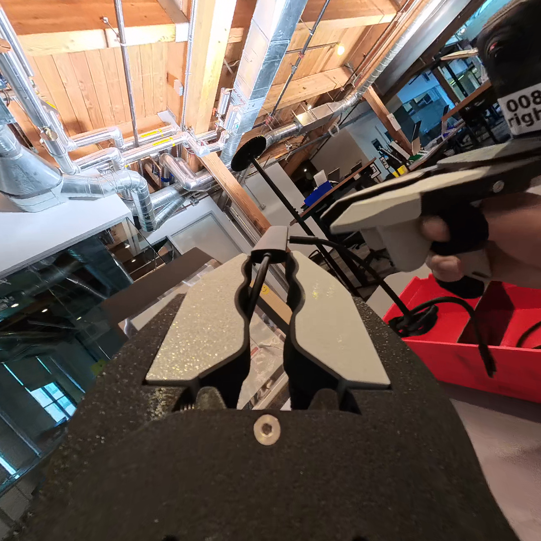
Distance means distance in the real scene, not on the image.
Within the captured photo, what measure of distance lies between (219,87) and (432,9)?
159.68 inches

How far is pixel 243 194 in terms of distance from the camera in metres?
3.266

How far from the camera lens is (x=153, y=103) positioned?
2871 millimetres

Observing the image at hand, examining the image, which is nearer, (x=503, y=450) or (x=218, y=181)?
(x=503, y=450)

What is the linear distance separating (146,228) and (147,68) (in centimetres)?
185.9

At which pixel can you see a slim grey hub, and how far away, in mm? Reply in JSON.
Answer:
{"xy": [272, 239], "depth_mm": 152}

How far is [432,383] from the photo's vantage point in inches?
2.48

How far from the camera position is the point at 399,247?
0.528 feet

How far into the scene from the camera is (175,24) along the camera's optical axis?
199.0 centimetres

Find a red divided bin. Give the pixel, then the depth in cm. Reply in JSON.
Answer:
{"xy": [439, 348], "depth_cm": 33.8}

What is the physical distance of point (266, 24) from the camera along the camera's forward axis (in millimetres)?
2031

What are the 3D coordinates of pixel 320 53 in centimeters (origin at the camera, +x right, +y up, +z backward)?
(94.5, 412.2, -431.5)

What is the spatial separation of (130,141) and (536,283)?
11.142ft

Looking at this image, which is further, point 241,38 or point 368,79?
point 368,79

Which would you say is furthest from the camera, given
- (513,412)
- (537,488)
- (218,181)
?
(218,181)

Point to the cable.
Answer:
(415, 320)

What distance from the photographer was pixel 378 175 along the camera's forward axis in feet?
15.932

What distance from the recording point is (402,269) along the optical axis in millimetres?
168

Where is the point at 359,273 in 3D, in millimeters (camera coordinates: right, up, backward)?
(1082, -39, -2746)

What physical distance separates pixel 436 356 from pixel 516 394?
0.091 meters
